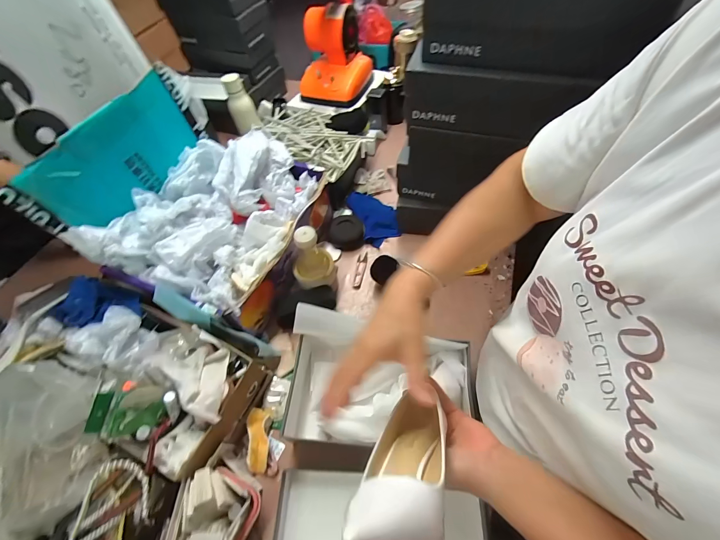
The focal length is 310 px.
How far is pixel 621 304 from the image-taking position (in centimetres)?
21.2

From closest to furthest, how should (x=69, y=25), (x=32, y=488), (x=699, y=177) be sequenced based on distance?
(x=699, y=177) < (x=32, y=488) < (x=69, y=25)

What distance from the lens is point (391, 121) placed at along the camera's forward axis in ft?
3.392

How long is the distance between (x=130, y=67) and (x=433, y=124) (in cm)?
53.1

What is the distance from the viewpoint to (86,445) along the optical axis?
448 millimetres

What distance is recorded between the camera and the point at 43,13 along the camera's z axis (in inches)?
16.57

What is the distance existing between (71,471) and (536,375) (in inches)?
23.52

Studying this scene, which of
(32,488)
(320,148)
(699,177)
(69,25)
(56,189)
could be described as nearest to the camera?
(699,177)

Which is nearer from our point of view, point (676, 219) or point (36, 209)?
point (676, 219)

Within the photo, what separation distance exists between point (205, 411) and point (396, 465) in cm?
29.8

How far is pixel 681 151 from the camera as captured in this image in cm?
19.1

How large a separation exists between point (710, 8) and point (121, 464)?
0.726 m

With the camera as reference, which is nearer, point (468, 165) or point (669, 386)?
point (669, 386)

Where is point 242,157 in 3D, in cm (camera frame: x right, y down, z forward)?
(-23.7, -22.7, 63.3)

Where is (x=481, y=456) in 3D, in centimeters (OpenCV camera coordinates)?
(12.1, 18.5, 31.1)

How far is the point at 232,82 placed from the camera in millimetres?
803

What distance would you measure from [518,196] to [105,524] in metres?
0.673

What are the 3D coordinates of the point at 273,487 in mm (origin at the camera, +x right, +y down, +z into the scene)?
(-141, 357, 515)

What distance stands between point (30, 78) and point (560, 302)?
716mm

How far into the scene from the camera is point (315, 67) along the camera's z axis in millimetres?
885

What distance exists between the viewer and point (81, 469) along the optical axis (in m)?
0.434

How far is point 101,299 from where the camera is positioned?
58.9cm

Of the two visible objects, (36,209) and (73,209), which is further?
(73,209)
